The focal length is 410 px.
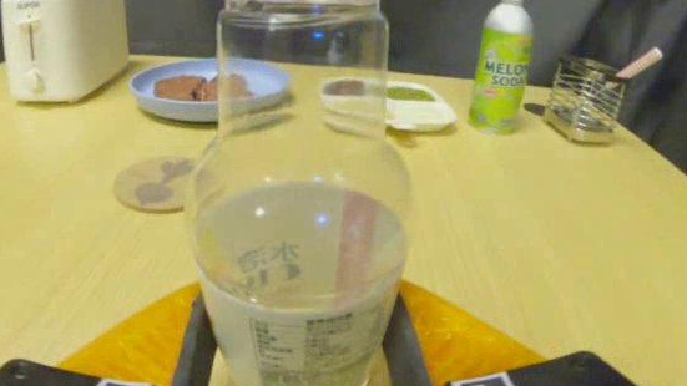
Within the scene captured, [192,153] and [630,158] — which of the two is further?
[630,158]

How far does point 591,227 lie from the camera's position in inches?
11.84

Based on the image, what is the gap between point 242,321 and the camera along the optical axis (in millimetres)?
104

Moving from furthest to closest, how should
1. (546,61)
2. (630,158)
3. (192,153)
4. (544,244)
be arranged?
(546,61)
(630,158)
(192,153)
(544,244)

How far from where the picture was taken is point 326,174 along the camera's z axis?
0.091 m

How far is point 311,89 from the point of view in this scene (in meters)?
0.083

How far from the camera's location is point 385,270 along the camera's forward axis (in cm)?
10.3

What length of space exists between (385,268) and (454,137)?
366mm

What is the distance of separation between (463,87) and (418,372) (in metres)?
0.599

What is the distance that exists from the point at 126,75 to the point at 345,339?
627 millimetres

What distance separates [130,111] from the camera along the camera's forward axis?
435 mm

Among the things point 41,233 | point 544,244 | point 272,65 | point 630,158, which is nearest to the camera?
point 272,65

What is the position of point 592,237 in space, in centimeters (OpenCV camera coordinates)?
(20.4, 5.1, 29.0)

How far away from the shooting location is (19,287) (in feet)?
0.627

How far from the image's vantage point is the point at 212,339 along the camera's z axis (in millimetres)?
127

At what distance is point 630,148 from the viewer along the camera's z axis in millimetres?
448

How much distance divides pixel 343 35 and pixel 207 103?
1.169 feet

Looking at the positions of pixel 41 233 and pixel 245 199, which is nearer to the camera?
pixel 245 199

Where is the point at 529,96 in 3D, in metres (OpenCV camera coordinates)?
(0.313, -0.170, 0.613)

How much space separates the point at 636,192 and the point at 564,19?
0.519 metres

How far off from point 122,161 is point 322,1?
1.086 ft

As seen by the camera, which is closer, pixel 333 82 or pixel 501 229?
pixel 333 82

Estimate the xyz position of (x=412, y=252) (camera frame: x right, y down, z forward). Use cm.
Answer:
(4.7, 4.7, 27.6)
